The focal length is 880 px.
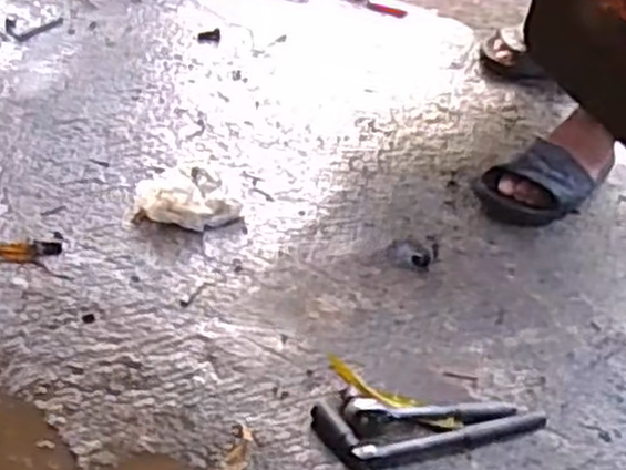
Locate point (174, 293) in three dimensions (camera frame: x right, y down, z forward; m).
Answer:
(-0.171, 0.072, 1.073)

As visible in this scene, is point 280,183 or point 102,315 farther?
point 280,183

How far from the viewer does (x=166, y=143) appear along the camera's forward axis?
1285 millimetres

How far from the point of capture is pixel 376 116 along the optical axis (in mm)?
1393

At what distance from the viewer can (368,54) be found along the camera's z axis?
152.5 centimetres

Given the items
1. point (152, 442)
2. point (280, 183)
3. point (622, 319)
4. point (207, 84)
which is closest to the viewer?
point (152, 442)

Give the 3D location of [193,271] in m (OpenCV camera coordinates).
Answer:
(-0.152, 0.045, 1.106)

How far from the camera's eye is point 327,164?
4.245 ft

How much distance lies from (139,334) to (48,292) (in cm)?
12.9

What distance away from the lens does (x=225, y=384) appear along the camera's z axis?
3.218 feet

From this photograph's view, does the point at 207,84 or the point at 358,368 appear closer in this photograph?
the point at 358,368

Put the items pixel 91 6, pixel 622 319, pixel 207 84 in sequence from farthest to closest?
pixel 91 6 → pixel 207 84 → pixel 622 319

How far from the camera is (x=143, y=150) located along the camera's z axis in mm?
1270

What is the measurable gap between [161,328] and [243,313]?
0.333 feet

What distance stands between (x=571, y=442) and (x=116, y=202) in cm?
63.6

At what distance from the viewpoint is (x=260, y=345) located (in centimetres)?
102.7

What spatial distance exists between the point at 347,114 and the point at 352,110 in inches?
0.70

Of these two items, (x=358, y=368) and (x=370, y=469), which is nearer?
(x=370, y=469)

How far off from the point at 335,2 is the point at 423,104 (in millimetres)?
348

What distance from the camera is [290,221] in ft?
3.920

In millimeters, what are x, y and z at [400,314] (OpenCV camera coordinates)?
(104, 96, 1090)

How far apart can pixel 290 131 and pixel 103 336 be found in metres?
0.478

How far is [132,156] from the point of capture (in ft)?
4.126
